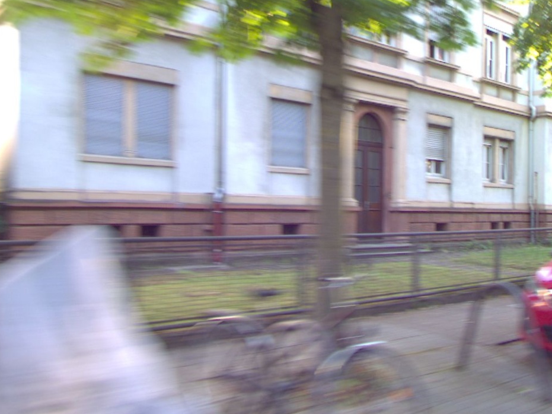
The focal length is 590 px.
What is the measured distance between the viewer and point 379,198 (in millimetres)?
16559

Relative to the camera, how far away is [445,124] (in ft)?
59.6

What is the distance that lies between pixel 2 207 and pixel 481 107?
1494 cm

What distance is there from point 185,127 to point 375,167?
6389 mm

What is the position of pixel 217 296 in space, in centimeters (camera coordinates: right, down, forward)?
(-77, 114, 780)

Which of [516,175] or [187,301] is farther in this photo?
[516,175]

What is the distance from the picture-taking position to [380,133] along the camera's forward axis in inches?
662

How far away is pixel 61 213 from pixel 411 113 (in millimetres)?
10199

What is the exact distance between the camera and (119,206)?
11846 mm

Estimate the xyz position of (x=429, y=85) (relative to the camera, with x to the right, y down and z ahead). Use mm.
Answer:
(4542, -3434, 17148)

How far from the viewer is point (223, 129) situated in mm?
13271

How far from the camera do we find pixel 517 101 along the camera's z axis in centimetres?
2083

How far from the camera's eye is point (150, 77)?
12361mm

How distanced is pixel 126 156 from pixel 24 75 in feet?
7.67

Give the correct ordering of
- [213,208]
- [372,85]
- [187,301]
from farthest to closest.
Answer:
1. [372,85]
2. [213,208]
3. [187,301]

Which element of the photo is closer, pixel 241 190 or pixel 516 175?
pixel 241 190

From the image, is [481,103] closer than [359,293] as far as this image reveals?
No

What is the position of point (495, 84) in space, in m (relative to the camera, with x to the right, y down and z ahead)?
(7.67, -4.10, 20.13)

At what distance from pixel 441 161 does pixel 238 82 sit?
810 centimetres

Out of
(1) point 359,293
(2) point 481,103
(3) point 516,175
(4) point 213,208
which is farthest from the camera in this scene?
(3) point 516,175

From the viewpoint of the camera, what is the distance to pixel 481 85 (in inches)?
772

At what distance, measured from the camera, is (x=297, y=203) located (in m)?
14.1

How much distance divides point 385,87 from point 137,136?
7189 mm
